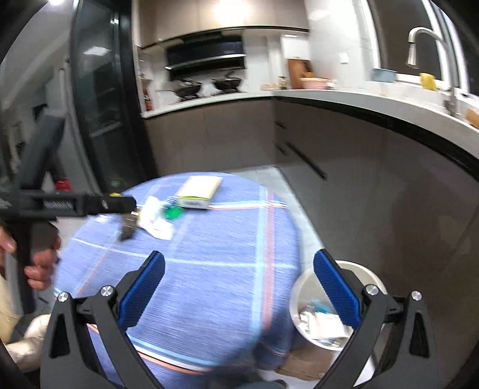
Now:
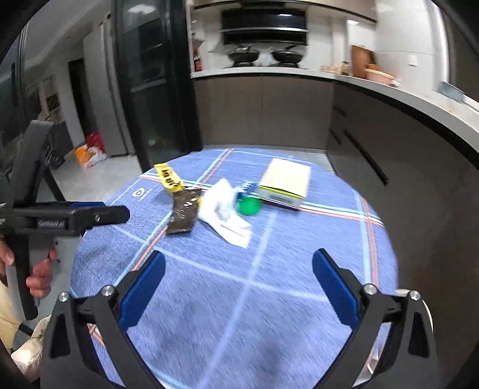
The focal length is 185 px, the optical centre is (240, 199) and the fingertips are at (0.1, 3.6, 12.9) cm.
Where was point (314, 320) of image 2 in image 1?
[209, 278]
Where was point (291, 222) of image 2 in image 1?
[201, 218]
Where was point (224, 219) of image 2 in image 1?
[154, 223]
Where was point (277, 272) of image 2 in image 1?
[187, 251]
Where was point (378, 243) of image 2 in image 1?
[277, 220]
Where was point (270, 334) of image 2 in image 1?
[178, 291]
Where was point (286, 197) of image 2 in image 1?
[195, 201]
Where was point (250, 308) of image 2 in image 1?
[167, 276]
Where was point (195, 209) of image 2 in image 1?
[135, 221]
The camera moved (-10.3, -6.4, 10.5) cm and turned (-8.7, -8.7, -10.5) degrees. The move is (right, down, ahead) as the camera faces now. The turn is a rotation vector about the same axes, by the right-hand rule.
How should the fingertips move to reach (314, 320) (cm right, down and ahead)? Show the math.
Same point in image 1: (209, 278)
Lens distortion: too large to triangulate
Depth by eye ≈ 16.2 cm
Right of the camera ≈ 8.2 cm
Down from the camera ≈ 13.5 cm
From the fingertips = (right, down, depth) − fingertips = (8.2, 13.5, 16.2) − (0.1, 3.6, 12.9) = (8.1, 9.9, 3.3) cm
Between the fingers? no
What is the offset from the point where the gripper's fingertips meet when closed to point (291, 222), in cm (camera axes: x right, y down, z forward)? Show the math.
Same point in image 1: (201, 218)
Lens distortion: small
Without the rotation = (201, 218) rotated by (8.7, 8.7, 10.5) degrees = (229, 185)
Disparity in x = 229 − 291 = -62 px
Pixels from centre = 229 − 240 = -11 px
Depth = (focal length × move right − pixels from centre × move ahead) / disparity = (185 × (-10.3) − (-11) × 10.5) / (-62) = (-1905.5 − (-115.5)) / (-62) = -1790 / (-62) = 28.9 cm
Right of the camera ≈ 8.2 cm
Down from the camera ≈ 3.7 cm
From the fingertips = (right, down, depth) − fingertips = (8.2, 3.7, 28.9) − (0.1, 3.6, 12.9) = (8.1, 0.1, 16.0) cm
Between the fingers? no
